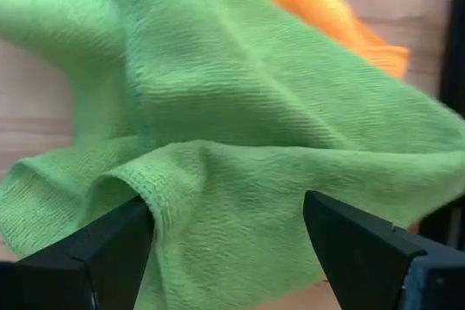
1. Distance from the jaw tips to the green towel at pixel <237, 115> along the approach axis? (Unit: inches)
About 0.7 inches along the axis.
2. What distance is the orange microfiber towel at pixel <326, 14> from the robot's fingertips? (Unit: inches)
The orange microfiber towel at pixel <326, 14> is 5.0 inches away.
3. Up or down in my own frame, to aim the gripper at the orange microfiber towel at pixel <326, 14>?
In gripper coordinates, pointing straight at the orange microfiber towel at pixel <326, 14> requires the gripper to move up.
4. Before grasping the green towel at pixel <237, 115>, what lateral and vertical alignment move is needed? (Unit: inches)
I'd say 0.1 inches right and 1.2 inches up.
